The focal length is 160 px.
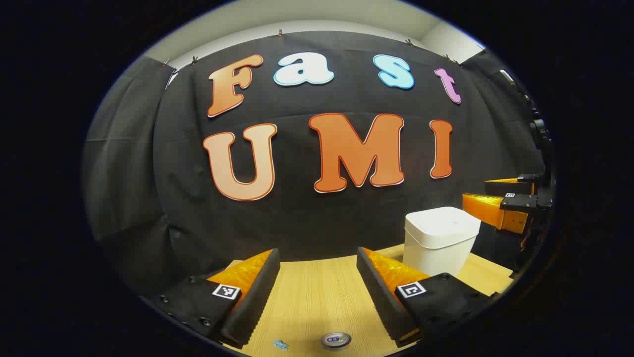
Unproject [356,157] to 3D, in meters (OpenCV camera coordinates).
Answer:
(0.135, -0.091, 0.512)

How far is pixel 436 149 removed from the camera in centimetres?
50.2

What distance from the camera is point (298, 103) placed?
1.602 ft

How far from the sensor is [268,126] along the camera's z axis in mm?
501

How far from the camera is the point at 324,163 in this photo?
51.7 cm

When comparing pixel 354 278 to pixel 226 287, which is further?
pixel 354 278

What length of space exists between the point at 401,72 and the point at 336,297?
3.209 feet

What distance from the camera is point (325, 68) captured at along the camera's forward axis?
46.5 centimetres

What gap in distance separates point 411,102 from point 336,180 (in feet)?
1.527

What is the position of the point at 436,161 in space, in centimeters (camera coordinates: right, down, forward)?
(49.2, -9.5, 51.0)

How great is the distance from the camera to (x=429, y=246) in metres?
0.277

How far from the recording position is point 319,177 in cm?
53.0

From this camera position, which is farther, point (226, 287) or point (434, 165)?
point (434, 165)

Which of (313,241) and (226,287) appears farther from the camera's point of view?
(313,241)

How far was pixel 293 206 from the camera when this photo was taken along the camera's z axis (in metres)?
0.551

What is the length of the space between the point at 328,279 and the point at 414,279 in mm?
493

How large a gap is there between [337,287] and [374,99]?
2.461 feet
